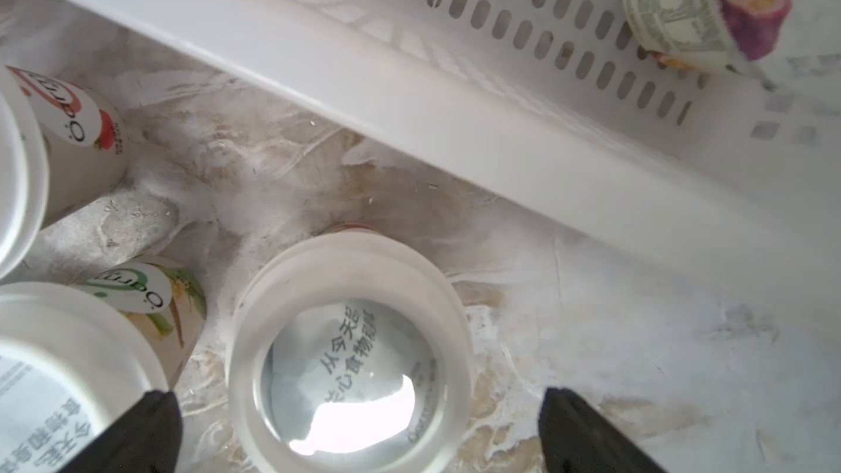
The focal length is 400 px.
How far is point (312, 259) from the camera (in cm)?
10.6
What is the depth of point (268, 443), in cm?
11.2
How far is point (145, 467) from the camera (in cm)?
8.1
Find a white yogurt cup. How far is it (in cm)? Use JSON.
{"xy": [353, 371], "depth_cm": 10.7}
